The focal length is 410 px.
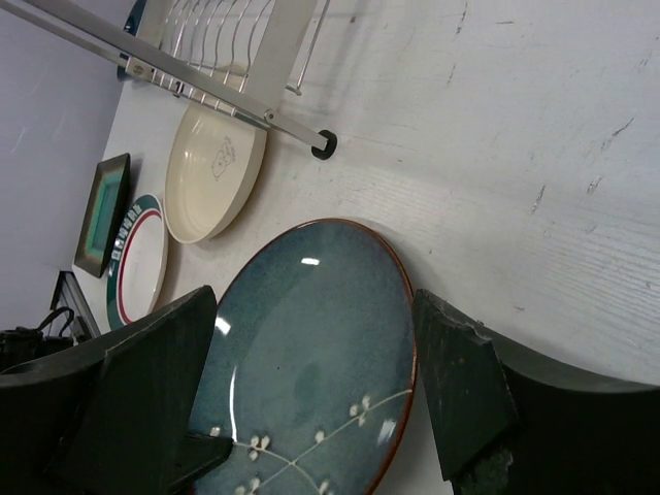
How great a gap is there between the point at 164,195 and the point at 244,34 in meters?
0.21

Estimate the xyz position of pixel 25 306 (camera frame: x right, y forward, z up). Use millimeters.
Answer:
(-695, 909, -121)

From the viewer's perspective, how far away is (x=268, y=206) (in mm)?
377

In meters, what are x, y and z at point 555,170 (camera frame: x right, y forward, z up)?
(0.112, 0.200, 0.042)

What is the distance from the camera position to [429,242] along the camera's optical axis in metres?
0.25

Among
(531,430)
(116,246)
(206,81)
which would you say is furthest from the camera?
(116,246)

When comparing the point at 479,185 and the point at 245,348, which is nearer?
the point at 479,185

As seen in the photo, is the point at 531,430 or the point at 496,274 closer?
the point at 531,430

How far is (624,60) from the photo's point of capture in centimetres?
18.7

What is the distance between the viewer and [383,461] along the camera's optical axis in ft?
0.70

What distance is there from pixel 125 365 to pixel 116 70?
0.99 metres

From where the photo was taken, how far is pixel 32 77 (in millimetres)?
793

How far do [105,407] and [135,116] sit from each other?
0.80 meters

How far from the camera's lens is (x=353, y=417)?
246 mm

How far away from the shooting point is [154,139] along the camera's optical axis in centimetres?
64.6

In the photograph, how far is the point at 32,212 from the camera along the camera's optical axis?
2.834ft

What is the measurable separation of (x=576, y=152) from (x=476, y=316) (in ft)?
0.31

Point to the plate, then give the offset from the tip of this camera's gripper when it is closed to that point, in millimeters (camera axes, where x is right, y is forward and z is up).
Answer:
[310,352], offset (-7, 135, -53)
